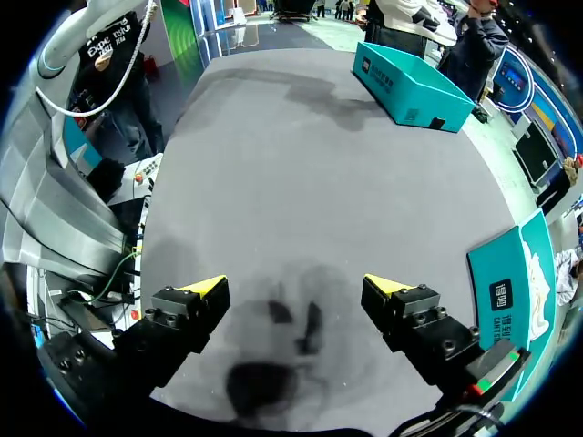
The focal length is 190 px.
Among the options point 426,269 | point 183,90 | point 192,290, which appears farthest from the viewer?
point 183,90

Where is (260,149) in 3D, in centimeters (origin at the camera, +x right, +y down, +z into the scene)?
(-7.2, -12.2, 37.7)

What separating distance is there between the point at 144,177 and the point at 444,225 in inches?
38.44

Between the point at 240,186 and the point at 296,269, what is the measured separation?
17.5 cm

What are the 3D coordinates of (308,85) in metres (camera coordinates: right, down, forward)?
(0.041, -0.391, 0.517)

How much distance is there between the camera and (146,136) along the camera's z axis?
1.01 meters

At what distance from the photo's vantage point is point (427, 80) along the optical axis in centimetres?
50.9

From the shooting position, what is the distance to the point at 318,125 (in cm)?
41.7

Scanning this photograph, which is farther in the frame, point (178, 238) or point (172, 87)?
point (172, 87)

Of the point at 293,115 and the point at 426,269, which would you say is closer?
the point at 426,269

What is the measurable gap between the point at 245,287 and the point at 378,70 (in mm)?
648

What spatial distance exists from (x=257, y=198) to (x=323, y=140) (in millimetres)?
192

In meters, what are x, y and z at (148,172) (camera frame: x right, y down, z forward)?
(-0.603, -0.151, 0.613)

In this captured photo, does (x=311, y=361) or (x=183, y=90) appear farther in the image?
(x=183, y=90)

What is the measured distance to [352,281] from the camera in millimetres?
262

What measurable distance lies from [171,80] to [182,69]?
1.524 feet

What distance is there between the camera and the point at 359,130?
0.41 metres

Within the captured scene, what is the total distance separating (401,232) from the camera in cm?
29.8

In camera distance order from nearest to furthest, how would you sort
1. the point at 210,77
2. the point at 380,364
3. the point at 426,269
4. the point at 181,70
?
1. the point at 380,364
2. the point at 426,269
3. the point at 210,77
4. the point at 181,70

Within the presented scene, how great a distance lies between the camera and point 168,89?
203.9 centimetres

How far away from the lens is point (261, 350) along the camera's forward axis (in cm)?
21.3

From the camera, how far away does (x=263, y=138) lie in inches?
15.44

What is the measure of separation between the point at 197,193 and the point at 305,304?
0.882 ft
